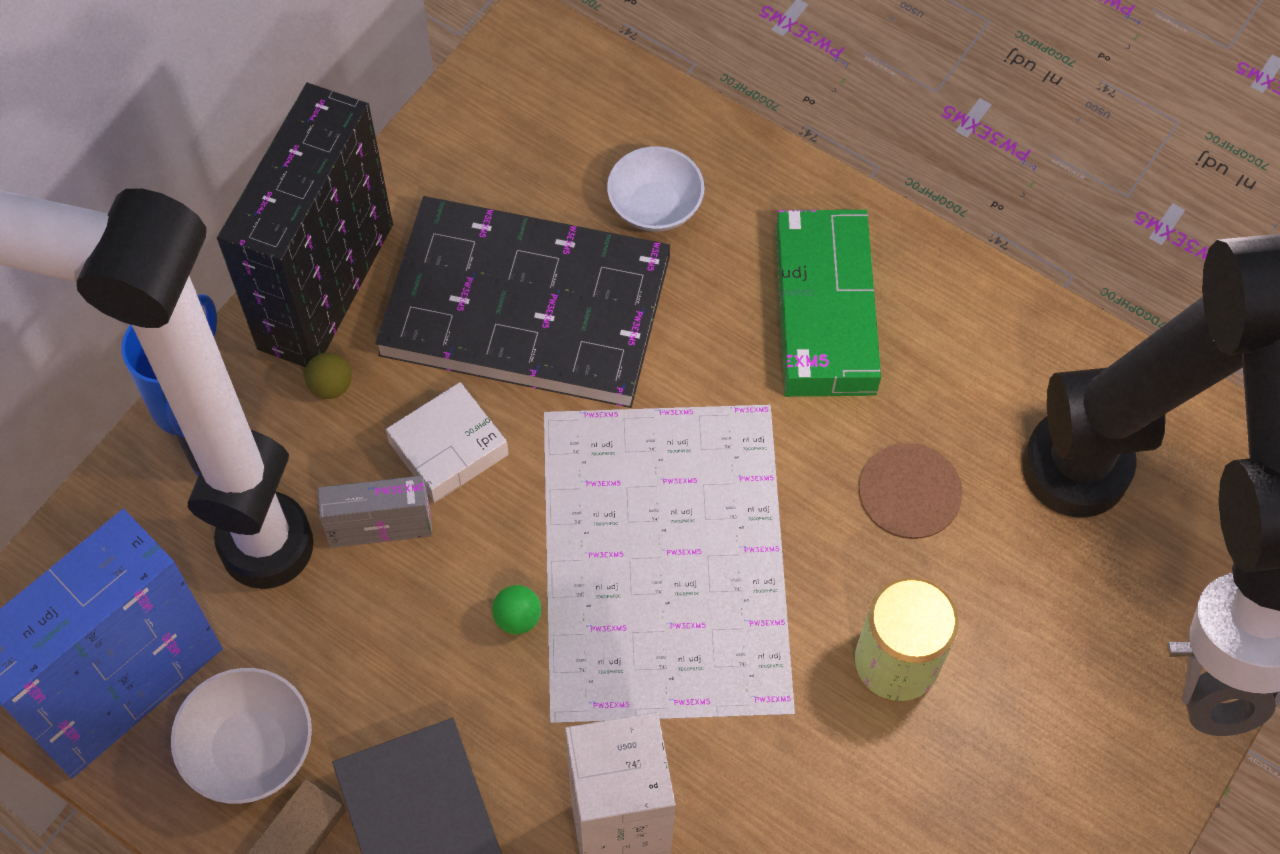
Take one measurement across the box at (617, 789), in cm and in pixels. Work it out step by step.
Physical span ≈ 7.2 cm
Endpoints: (571, 798), (670, 781)
Apparent span = √((670 - 571)² + (798 - 781)²) = 100 px
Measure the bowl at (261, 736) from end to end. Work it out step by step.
Physical span ≈ 11.5 cm
Endpoints: (171, 736), (310, 736)
Apparent span = 310 - 171 = 139 px
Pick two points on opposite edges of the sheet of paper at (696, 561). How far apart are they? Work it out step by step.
Physical span ≈ 20.9 cm
Endpoints: (547, 567), (782, 558)
Apparent span = √((782 - 547)² + (567 - 558)²) = 235 px
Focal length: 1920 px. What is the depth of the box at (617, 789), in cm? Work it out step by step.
Distance from the camera = focal length × physical span / apparent span = 1920 × 7.2 / 100 = 138.2 cm
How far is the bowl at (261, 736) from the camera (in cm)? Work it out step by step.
Distance from the camera = focal length × physical span / apparent span = 1920 × 11.5 / 139 = 158.8 cm
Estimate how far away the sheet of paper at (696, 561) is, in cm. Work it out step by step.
Distance from the camera = focal length × physical span / apparent span = 1920 × 20.9 / 235 = 170.8 cm
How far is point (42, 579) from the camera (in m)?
1.48
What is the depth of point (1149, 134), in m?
3.00
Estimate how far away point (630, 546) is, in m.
1.71
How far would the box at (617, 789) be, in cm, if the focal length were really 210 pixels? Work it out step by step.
Distance from the camera = focal length × physical span / apparent span = 210 × 7.2 / 100 = 15.1 cm
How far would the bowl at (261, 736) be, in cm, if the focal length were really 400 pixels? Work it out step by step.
Distance from the camera = focal length × physical span / apparent span = 400 × 11.5 / 139 = 33.1 cm
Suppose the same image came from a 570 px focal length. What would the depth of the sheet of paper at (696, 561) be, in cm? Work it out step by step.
Distance from the camera = focal length × physical span / apparent span = 570 × 20.9 / 235 = 50.7 cm
